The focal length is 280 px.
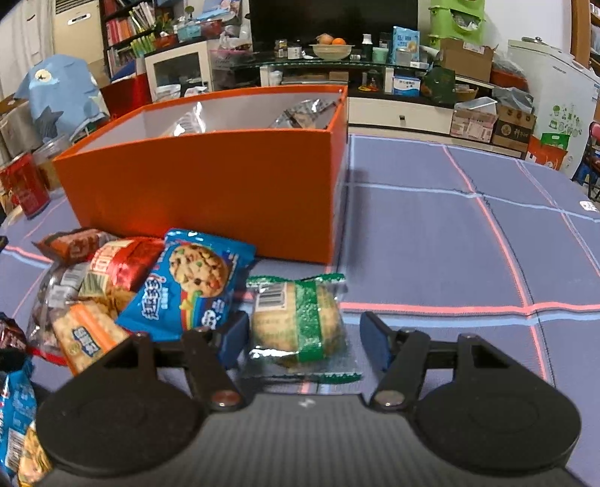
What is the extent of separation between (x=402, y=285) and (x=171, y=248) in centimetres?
16.5

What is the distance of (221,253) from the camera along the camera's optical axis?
19.0cm

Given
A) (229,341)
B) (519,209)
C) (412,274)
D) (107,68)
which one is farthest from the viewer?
(107,68)

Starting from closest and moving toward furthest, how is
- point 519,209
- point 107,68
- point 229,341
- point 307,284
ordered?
point 229,341
point 307,284
point 519,209
point 107,68

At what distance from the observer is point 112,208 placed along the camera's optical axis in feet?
0.695

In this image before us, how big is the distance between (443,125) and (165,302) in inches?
61.89

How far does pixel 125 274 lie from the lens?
0.159 m

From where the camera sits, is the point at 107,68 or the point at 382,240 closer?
the point at 382,240

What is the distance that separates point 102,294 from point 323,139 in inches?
6.98

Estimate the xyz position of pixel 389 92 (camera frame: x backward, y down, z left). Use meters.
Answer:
(-1.287, -0.835, -0.421)

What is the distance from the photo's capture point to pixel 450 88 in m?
1.132

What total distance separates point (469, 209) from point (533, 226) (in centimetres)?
8.7

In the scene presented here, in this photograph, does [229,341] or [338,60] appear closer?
[229,341]

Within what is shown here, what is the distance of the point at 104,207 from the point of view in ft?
0.699

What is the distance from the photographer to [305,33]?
4.332 ft

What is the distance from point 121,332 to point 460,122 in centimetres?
163.3

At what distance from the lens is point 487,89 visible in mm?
1190

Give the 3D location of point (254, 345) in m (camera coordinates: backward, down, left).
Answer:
(-0.145, 0.053, 0.031)

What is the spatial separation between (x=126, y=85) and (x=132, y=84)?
0.050 m

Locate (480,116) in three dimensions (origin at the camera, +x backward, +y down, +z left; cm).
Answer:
(-119.7, -72.4, -93.3)

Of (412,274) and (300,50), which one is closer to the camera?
(412,274)

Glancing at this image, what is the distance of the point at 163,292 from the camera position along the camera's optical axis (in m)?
0.150

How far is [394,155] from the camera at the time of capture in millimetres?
367
